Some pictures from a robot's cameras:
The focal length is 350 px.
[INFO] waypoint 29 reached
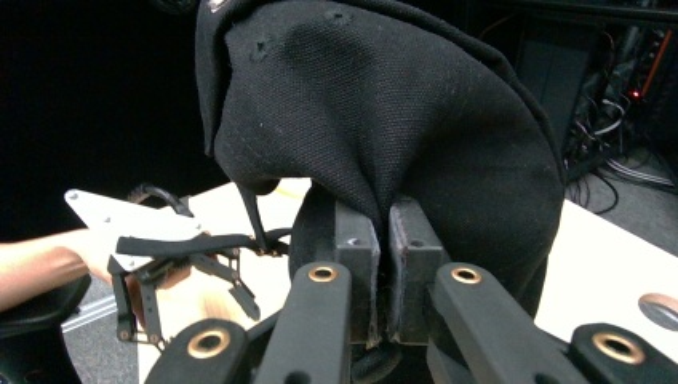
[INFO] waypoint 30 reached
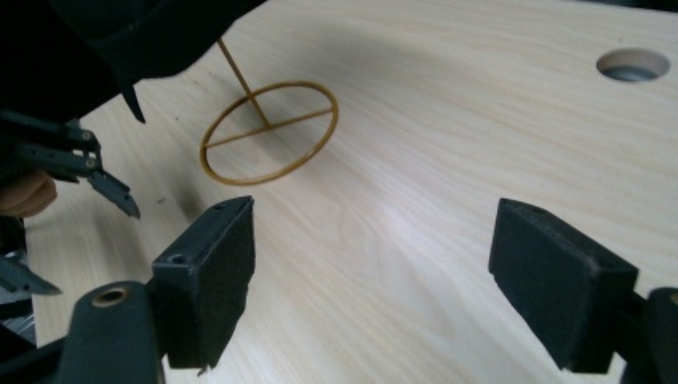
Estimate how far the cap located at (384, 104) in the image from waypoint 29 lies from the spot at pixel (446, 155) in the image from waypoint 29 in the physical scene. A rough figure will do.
3 centimeters
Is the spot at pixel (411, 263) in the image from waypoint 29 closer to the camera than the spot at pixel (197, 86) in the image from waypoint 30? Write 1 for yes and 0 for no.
1
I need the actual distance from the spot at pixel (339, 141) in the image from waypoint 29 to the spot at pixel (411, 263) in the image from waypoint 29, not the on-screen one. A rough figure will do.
4 centimeters
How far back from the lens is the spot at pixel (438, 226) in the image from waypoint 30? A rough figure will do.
25 centimeters
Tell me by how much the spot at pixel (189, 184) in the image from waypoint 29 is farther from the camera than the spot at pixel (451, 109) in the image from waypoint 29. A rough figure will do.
118 centimeters
